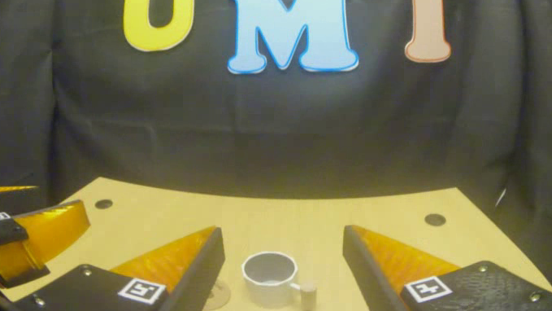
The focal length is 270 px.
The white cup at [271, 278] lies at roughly 40.4 cm from the camera.
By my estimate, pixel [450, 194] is 61.0 cm from the camera.
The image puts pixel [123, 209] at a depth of 60.2 cm.
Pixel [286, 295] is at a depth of 33.9 cm.
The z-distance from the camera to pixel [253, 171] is 78.2 cm.
